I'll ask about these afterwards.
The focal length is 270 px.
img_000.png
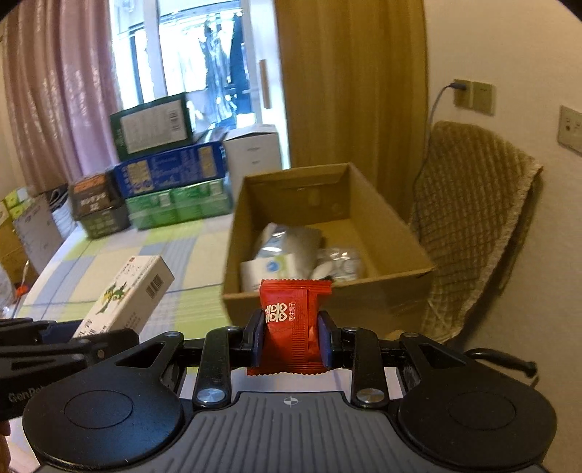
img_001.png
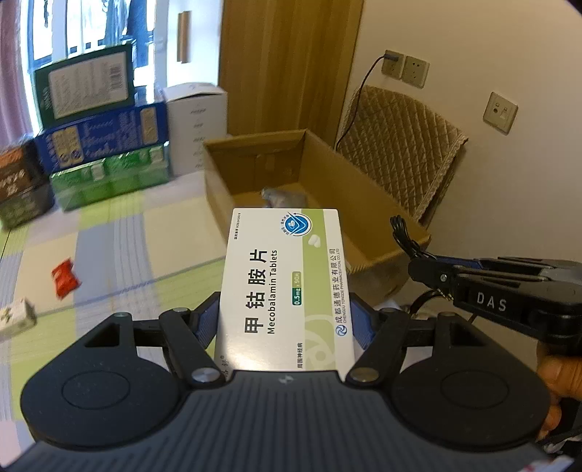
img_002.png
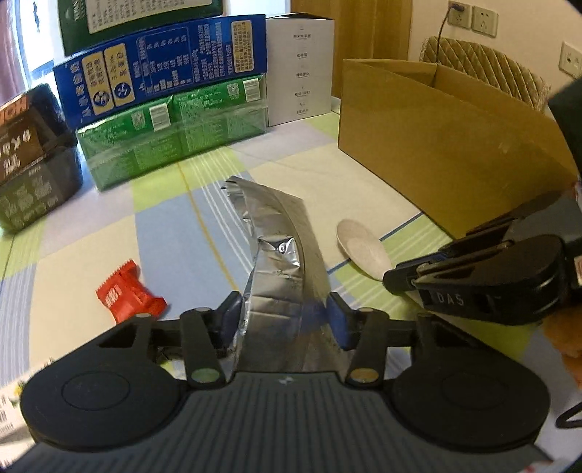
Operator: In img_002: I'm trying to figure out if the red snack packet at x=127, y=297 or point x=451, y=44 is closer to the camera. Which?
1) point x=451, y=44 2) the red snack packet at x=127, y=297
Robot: 2
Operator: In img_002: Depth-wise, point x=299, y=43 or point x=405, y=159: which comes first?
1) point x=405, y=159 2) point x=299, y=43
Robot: 1
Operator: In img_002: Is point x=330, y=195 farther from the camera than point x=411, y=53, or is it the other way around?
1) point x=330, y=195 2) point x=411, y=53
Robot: 2
